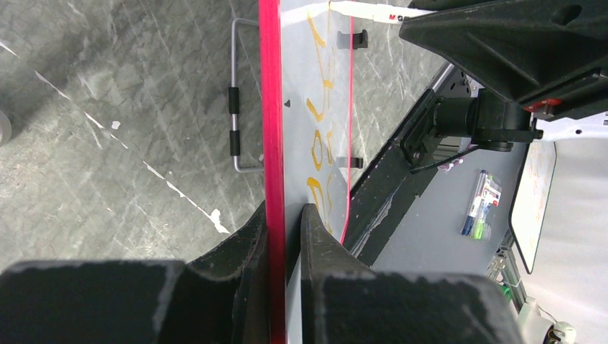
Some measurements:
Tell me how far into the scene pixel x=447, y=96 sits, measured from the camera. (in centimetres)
Roughly 51.8 centimetres
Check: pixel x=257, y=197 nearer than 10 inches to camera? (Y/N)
N
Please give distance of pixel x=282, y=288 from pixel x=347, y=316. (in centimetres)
Roughly 7.7 centimetres
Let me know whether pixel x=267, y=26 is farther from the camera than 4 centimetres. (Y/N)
Y
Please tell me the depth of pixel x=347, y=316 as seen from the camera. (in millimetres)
Roughly 31 millimetres
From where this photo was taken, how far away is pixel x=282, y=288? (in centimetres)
Roughly 10.3 centimetres
